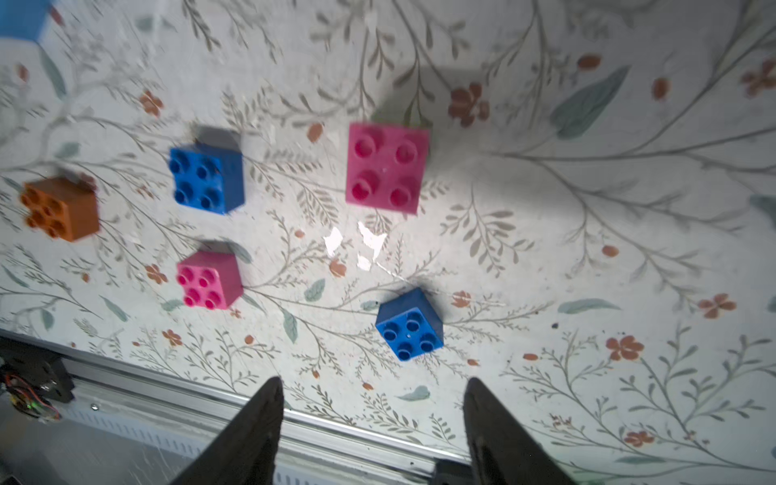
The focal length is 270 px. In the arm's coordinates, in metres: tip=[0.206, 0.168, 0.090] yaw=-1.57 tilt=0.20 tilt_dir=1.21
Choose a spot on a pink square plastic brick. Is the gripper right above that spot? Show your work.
Pink square plastic brick: pixel (386, 150)
Going straight down, the gripper lands at: (403, 269)
Error right in the picture ~ -0.005 m
Error up in the picture ~ 0.072 m
Picture right, in the arm's axes = (cos(yaw), sin(yaw)) = (cos(-1.57), sin(-1.57)) = (0.001, -1.000)
Picture up, in the arm's axes = (-sin(yaw), cos(yaw)) = (1.000, 0.001)
Move = error right * picture right + error up * picture up = -0.005 * (0.001, -1.000) + 0.072 * (1.000, 0.001) = (0.072, 0.005) m
Target = tip + move = (0.206, 0.168) + (0.072, 0.005) = (0.278, 0.173) m
Length of the move = sqrt(0.072**2 + 0.005**2) = 0.072 m
Lined up (within 0.02 m)? 0.072 >= 0.02, so no
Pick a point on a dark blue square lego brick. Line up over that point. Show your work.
Dark blue square lego brick: pixel (408, 324)
Going straight down, the gripper lands at: (403, 269)
Error right in the picture ~ 0.006 m
Error up in the picture ~ -0.024 m
Picture right, in the arm's axes = (cos(yaw), sin(yaw)) = (cos(-1.57), sin(-1.57)) = (0.001, -1.000)
Picture up, in the arm's axes = (-sin(yaw), cos(yaw)) = (1.000, 0.001)
Move = error right * picture right + error up * picture up = 0.006 * (0.001, -1.000) + (-0.024) * (1.000, 0.001) = (-0.024, -0.006) m
Target = tip + move = (0.206, 0.168) + (-0.024, -0.006) = (0.182, 0.162) m
Length of the move = sqrt((-0.024)**2 + (-0.006)**2) = 0.025 m
Lined up to begin with (within 0.02 m)? 0.025 >= 0.02, so no
